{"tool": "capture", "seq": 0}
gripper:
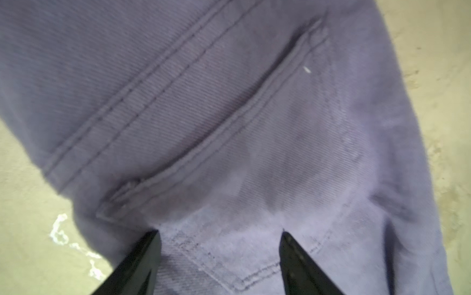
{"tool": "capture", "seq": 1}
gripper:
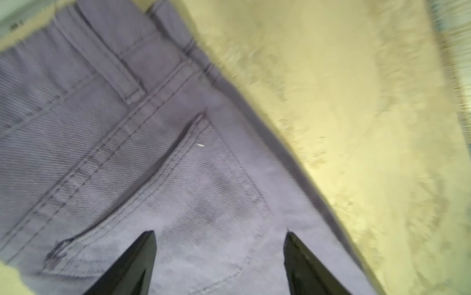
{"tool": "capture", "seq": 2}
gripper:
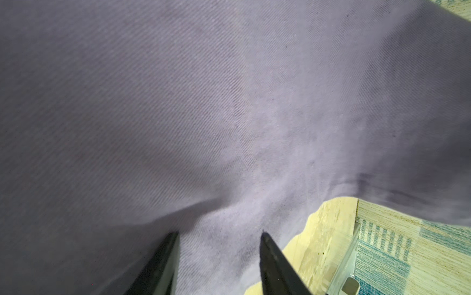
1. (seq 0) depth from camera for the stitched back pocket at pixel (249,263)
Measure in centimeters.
Looks like 13.4 centimeters.
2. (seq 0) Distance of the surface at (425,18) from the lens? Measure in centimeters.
It's 14.0 centimeters away.
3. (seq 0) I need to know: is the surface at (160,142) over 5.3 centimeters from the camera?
Yes.
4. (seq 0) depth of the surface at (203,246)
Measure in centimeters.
11.5 centimeters.
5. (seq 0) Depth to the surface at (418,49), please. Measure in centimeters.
The surface at (418,49) sits about 14.3 centimeters away.
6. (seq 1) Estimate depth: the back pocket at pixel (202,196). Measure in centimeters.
14.2 centimeters from the camera.
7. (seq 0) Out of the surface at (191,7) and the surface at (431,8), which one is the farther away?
That would be the surface at (431,8).
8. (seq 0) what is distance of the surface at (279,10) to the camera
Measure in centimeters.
It's about 9.3 centimeters away.
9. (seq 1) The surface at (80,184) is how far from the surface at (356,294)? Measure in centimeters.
~29.9 centimeters
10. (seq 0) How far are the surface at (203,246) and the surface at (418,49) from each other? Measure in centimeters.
roughly 20.2 centimeters
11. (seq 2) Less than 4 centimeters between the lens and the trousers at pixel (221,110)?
No.
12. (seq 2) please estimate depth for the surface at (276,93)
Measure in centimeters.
Estimated at 11.0 centimeters.
